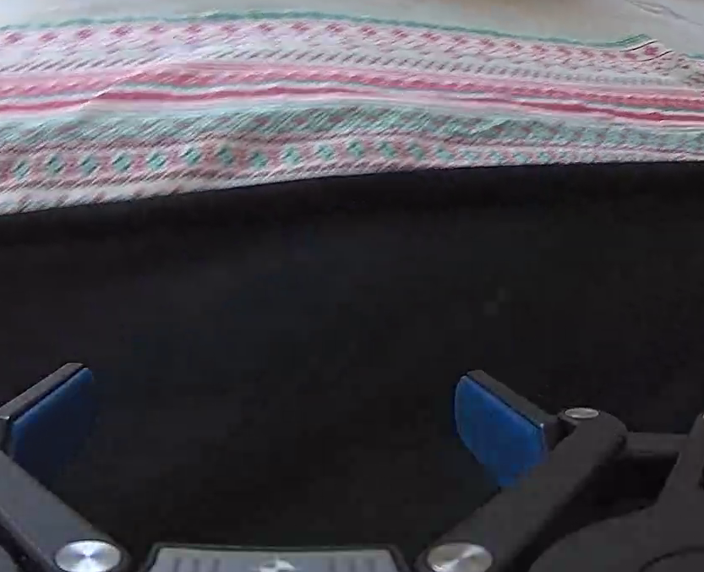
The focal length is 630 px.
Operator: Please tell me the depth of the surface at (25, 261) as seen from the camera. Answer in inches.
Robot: 8.6
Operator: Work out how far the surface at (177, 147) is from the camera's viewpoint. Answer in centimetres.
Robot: 30.0
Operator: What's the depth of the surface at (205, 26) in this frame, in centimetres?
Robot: 42.7
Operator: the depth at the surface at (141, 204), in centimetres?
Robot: 24.2
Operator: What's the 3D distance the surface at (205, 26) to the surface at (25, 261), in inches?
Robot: 10.9
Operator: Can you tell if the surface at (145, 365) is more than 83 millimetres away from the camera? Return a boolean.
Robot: True
